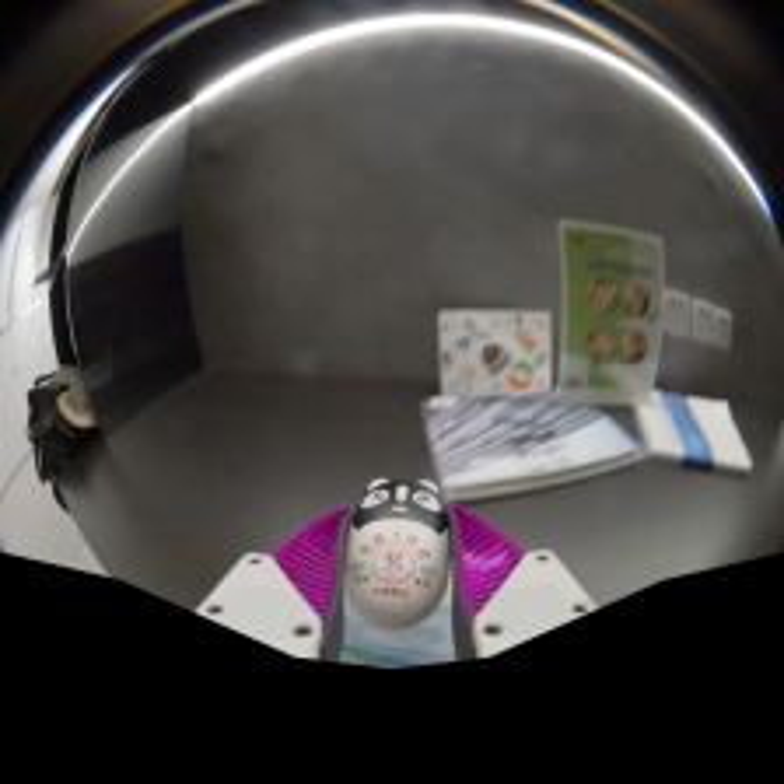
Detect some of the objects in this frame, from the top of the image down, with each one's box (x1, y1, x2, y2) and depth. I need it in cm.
1. green booklet: [560, 220, 665, 402], 37.4 cm
2. white illustrated card: [438, 308, 553, 396], 52.2 cm
3. white patterned book: [424, 392, 644, 500], 38.6 cm

